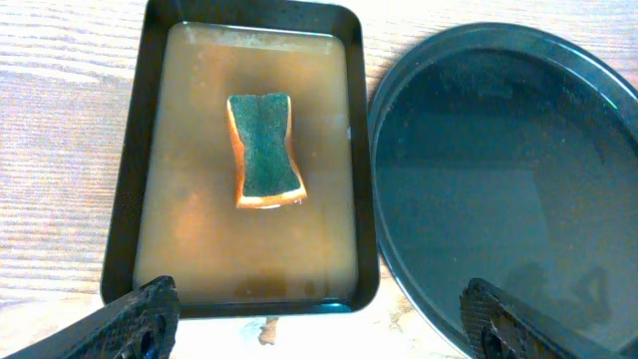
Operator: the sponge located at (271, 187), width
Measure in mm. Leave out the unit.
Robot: 46
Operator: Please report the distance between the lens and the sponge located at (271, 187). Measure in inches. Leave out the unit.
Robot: 9.8
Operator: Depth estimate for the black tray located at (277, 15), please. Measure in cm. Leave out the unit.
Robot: 30.6
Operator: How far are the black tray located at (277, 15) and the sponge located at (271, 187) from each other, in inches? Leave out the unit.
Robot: 6.8
